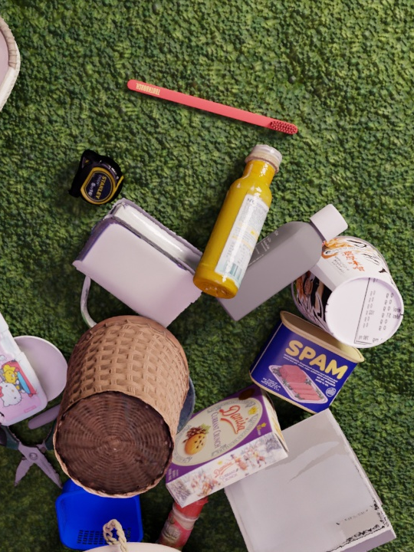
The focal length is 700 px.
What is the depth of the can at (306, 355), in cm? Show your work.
Edge pixels: (264, 344), (342, 386)
Physical size ≈ 11.3 cm
Size in pixels = √((342 - 264)² + (386 - 344)²) = 89 px
Depth = focal length · physical size / size in pixels = 700 · 11.3 / 89 = 88.9 cm
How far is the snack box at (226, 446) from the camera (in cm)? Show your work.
Edge pixels: (165, 476), (277, 420)
Physical size ≈ 16.0 cm
Size in pixels = √((277 - 165)² + (476 - 420)²) = 125 px
Depth = focal length · physical size / size in pixels = 700 · 16.0 / 125 = 89.6 cm
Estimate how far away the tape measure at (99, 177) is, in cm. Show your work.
Edge pixels: (107, 156), (89, 203)
Physical size ≈ 6.2 cm
Size in pixels = √((107 - 89)² + (203 - 156)²) = 50 px
Depth = focal length · physical size / size in pixels = 700 · 6.2 / 50 = 86.8 cm
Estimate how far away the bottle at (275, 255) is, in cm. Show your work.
Edge pixels: (219, 302), (341, 214)
Physical size ≈ 18.2 cm
Size in pixels = √((341 - 219)² + (302 - 214)²) = 150 px
Depth = focal length · physical size / size in pixels = 700 · 18.2 / 150 = 84.9 cm
